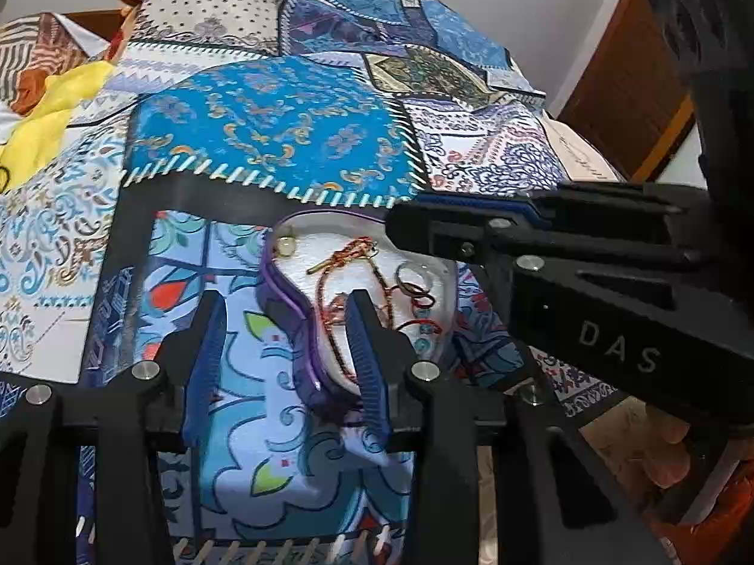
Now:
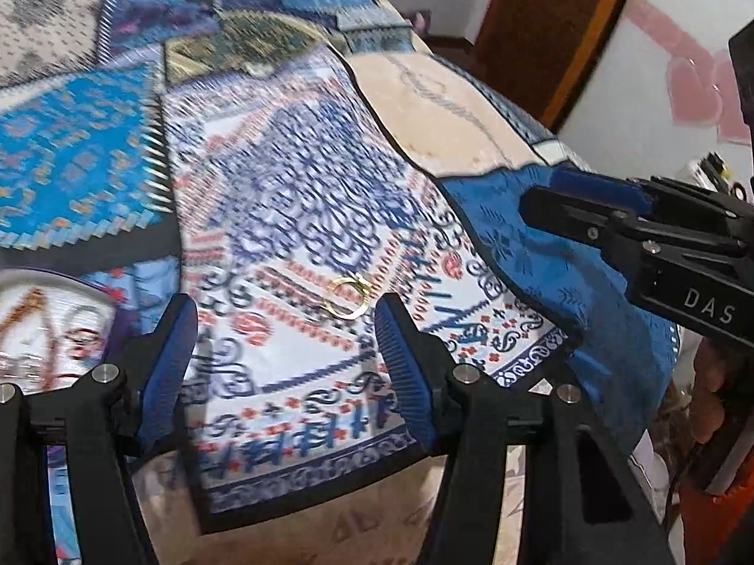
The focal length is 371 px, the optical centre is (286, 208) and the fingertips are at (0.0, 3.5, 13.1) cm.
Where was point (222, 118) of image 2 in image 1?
[453, 137]
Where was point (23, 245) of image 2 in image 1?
[292, 194]
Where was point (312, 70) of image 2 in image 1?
[523, 117]
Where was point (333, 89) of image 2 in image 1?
[543, 138]
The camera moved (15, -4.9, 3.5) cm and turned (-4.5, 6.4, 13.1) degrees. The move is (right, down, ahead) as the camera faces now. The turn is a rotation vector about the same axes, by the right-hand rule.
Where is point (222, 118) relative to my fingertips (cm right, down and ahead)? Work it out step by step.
Same point in image 1: (453, 137)
Lens distortion: too large to triangulate
Depth by eye ≈ 28.7 cm
Right of the camera ≈ -5.1 cm
Down from the camera ≈ -7.1 cm
From the fingertips = (right, down, depth) - fingertips = (-5.1, -7.1, 28.7) - (0.0, 3.5, 13.1) = (-5.1, -10.6, 15.6) cm
Between the fingers? no
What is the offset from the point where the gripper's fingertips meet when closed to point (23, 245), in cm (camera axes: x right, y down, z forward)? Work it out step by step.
Same point in image 1: (292, 194)
Lens distortion: too large to triangulate
Depth by eye ≈ 20.0 cm
Right of the camera ≈ -17.5 cm
Down from the camera ≈ 2.5 cm
From the fingertips = (right, down, depth) - fingertips = (-17.5, 2.5, 20.0) - (0.0, 3.5, 13.1) = (-17.5, -1.0, 6.9) cm
Between the fingers? no
